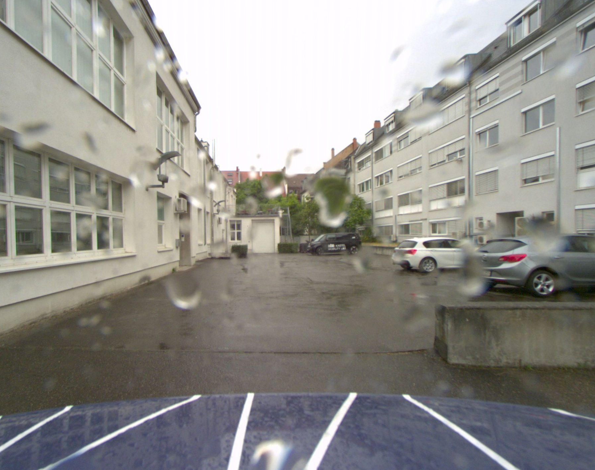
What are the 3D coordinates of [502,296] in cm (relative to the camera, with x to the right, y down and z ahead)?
(524, 162, 888)

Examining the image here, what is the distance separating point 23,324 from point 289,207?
130 feet

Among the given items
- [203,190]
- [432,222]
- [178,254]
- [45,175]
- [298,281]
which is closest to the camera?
[45,175]

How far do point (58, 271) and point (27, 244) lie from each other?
5007 millimetres

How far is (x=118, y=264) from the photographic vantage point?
725 centimetres

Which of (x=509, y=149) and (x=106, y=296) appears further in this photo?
(x=509, y=149)

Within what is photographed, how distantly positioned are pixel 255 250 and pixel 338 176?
822 inches

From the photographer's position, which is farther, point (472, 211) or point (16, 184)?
point (472, 211)

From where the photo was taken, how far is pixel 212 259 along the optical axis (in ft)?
67.3

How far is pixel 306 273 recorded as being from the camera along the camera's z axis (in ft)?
45.3

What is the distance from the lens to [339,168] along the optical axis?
5105 centimetres

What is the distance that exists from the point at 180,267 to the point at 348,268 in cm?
856

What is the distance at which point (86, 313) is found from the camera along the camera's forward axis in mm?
5791

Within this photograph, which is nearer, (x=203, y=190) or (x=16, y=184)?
(x=16, y=184)

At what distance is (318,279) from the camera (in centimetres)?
1197

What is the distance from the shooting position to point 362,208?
38953 mm

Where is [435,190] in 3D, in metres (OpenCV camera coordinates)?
(11.60, -3.80, 28.83)

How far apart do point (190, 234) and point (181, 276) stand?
3732mm

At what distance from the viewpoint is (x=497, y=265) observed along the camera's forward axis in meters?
8.46

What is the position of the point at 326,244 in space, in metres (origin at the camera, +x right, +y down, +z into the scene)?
(2.22, 0.82, 26.68)

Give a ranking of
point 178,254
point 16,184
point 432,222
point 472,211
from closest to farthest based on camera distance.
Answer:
point 16,184 → point 178,254 → point 472,211 → point 432,222

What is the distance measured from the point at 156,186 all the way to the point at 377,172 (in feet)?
108

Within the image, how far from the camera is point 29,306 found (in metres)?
4.33
